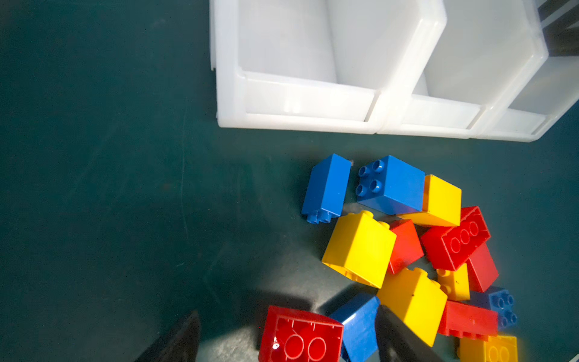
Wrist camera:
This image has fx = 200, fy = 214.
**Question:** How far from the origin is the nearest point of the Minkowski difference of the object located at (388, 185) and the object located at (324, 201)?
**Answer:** 2.6 cm.

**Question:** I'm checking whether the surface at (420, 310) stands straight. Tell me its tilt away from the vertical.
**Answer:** 87 degrees.

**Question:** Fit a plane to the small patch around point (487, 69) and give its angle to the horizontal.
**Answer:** 88 degrees.

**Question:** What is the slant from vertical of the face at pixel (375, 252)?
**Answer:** 88 degrees.

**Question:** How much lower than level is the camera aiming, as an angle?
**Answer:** 67 degrees.

